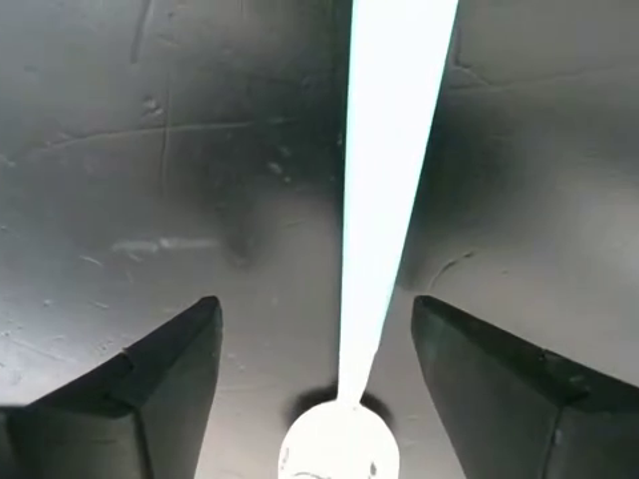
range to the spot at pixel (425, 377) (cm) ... 10.1
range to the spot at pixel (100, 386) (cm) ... 6.0
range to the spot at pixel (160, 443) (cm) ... 6.4
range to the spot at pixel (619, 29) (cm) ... 9.2
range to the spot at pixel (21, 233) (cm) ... 12.4
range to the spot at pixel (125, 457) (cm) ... 5.3
